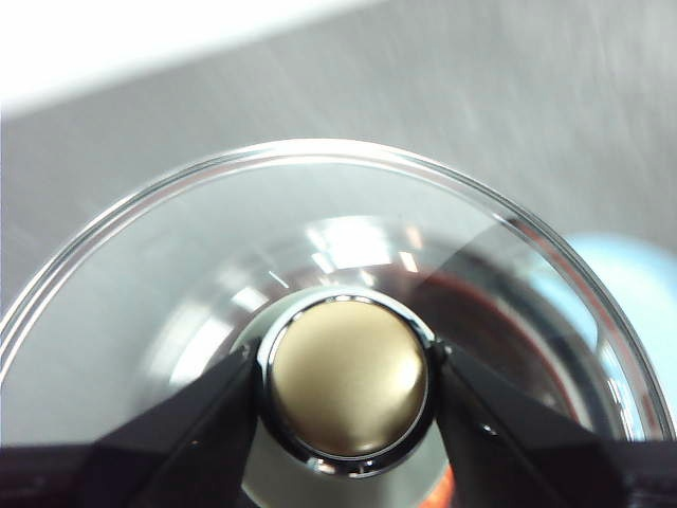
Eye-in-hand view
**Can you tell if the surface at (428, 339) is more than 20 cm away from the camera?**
No

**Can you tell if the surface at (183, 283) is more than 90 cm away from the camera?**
No

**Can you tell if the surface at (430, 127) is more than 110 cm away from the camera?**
No

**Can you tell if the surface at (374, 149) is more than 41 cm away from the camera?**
No

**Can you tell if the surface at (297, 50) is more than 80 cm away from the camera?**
No

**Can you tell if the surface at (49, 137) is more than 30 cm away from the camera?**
Yes

